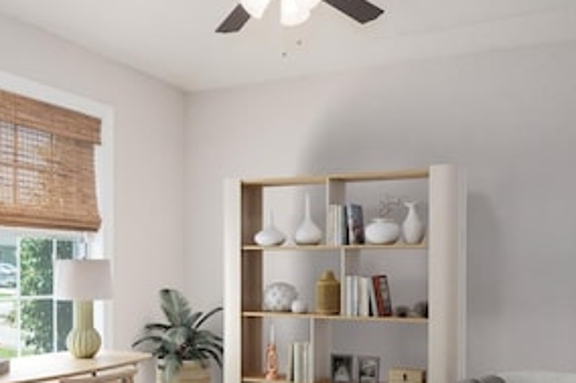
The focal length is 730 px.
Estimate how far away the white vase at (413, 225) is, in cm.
434.4
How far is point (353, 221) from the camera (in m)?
4.496
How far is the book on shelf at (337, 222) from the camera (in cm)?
453.9
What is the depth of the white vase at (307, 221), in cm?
467.2
